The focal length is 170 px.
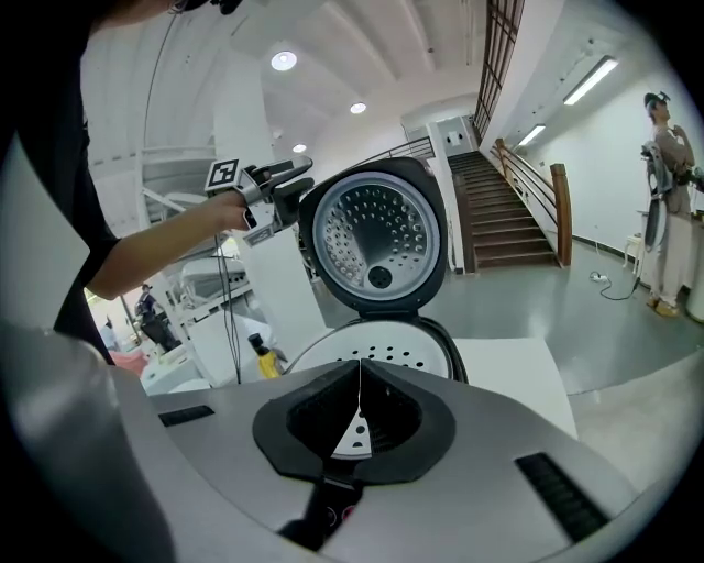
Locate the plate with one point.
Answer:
(386, 359)

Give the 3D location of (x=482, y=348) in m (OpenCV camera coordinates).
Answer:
(0.343, 0.191, 0.388)

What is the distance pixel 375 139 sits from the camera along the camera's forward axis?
538.4 cm

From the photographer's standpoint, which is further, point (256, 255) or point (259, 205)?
point (256, 255)

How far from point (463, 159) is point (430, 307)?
5426mm

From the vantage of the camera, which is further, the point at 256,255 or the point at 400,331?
the point at 256,255

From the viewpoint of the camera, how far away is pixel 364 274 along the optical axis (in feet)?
1.07

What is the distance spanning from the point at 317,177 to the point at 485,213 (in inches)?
270.20

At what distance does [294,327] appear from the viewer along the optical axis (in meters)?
0.88

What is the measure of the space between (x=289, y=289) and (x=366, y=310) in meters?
0.66

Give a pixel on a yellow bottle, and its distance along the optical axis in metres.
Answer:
(263, 359), 0.367 metres

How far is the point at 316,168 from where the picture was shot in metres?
6.51

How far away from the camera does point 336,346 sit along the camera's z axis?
0.31 meters

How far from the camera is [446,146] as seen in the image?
516.0 centimetres

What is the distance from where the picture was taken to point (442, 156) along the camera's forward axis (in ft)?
5.46

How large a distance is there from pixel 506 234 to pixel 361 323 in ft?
9.68

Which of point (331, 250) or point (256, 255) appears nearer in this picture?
point (331, 250)

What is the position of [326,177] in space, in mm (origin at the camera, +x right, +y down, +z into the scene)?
(-1518, -4539, 6561)

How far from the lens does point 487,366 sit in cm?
32.7
